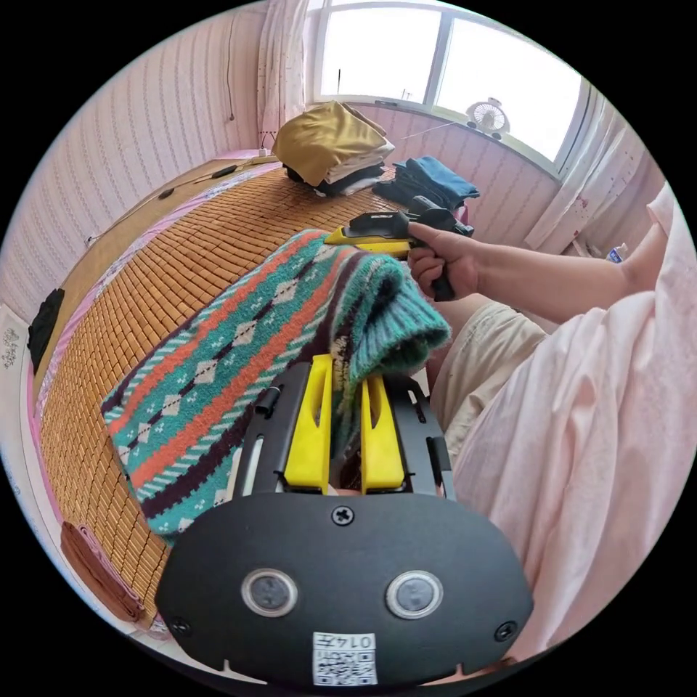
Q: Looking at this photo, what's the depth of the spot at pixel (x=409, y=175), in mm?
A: 557 millimeters
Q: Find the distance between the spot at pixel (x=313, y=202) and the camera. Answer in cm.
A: 60.5 centimeters
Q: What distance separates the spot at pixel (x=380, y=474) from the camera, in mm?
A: 62 millimeters
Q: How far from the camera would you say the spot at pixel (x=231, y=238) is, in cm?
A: 50.5 centimeters
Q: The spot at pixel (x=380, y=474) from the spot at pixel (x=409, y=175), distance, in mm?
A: 878 millimeters
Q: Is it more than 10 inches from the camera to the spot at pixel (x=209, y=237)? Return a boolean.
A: True
